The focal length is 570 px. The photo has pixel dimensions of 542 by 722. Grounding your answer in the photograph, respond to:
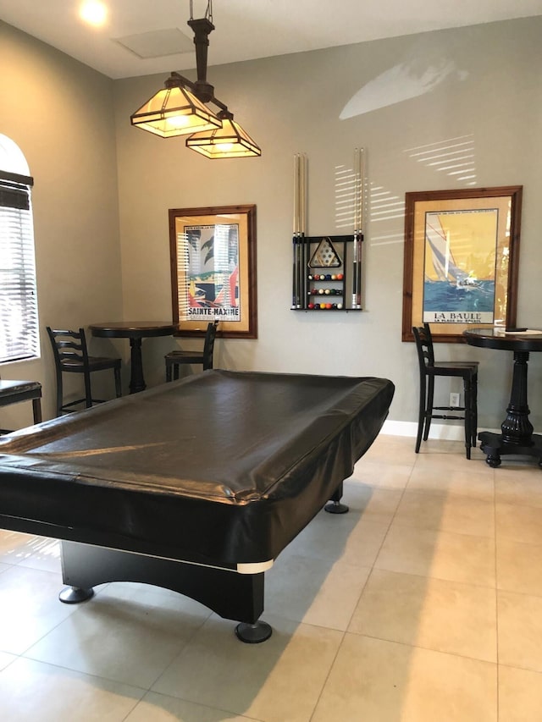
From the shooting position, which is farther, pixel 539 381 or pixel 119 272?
pixel 119 272

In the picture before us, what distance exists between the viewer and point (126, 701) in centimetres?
176

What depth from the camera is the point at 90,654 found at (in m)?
1.98

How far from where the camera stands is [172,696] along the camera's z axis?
5.85ft

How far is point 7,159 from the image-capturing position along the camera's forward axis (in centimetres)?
441

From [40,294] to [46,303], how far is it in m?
0.09

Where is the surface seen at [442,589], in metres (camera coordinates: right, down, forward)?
(0.73, 0.97, 2.41)

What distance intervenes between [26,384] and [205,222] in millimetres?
2281

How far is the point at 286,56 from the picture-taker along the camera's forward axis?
479cm

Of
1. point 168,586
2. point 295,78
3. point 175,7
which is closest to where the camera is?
point 168,586

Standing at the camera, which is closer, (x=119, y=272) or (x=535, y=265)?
(x=535, y=265)

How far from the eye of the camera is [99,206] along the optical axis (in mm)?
5242

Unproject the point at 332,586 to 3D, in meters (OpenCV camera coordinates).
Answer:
(0.27, 0.98, 2.45)

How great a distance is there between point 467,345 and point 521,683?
314cm

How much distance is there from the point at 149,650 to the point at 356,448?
110cm

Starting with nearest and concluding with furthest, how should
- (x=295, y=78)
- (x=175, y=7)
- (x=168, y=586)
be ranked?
(x=168, y=586), (x=175, y=7), (x=295, y=78)

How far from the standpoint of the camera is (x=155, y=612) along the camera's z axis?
226 cm

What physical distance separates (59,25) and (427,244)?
10.7ft

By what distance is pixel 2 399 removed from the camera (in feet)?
11.8

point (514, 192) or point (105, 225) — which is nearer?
point (514, 192)

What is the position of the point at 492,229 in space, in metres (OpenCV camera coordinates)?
(1.73, -1.03, 4.42)

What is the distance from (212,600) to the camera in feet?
6.63

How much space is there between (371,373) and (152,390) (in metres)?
2.42
